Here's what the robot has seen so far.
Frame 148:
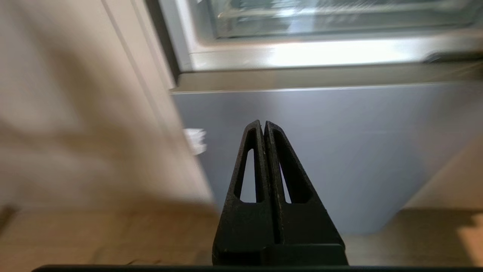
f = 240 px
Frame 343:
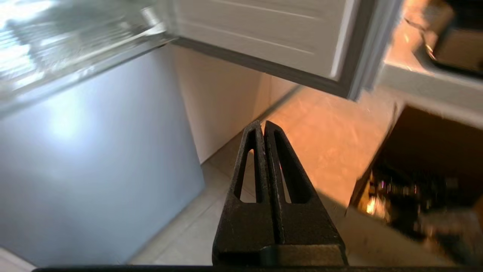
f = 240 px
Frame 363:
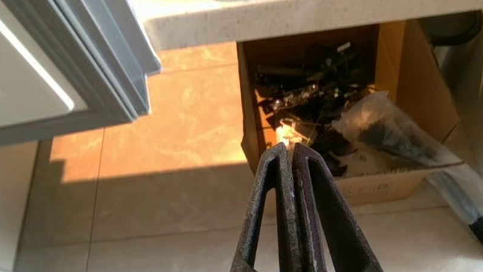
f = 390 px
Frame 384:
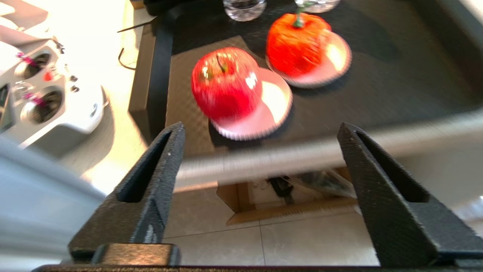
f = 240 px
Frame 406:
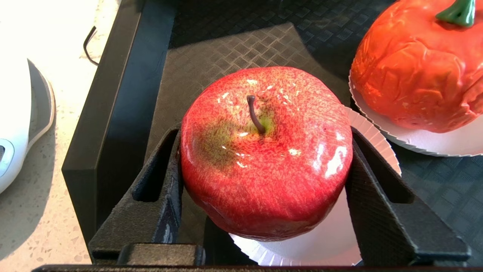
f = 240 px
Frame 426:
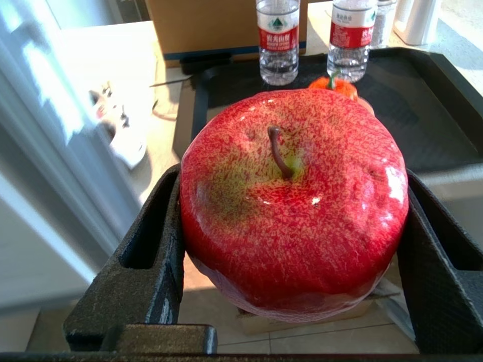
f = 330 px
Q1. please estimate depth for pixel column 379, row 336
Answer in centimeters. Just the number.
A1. 108.1

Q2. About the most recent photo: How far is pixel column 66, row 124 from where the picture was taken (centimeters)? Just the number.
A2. 26.2

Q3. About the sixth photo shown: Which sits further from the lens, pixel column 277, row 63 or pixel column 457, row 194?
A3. pixel column 277, row 63

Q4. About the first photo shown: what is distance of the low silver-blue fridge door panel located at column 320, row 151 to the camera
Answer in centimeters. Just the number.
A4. 56.2

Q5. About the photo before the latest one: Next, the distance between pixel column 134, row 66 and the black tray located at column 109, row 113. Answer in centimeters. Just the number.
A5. 4.9

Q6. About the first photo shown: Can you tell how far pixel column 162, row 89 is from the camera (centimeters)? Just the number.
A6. 55.1

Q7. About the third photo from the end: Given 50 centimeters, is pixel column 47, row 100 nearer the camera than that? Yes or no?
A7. Yes.

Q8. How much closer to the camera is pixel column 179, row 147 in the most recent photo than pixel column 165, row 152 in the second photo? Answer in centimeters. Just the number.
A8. 44.3

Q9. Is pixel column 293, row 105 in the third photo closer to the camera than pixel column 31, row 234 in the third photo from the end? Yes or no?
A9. No.

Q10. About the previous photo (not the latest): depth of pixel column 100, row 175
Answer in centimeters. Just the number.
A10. 15.2

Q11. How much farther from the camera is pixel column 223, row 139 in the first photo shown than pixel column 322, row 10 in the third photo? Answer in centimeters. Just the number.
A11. 20.6

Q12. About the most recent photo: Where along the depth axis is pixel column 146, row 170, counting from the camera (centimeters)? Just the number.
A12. 47.1

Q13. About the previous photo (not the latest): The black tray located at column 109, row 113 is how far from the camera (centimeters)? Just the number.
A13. 16.9

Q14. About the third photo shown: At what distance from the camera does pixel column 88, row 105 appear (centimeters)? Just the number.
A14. 31.0

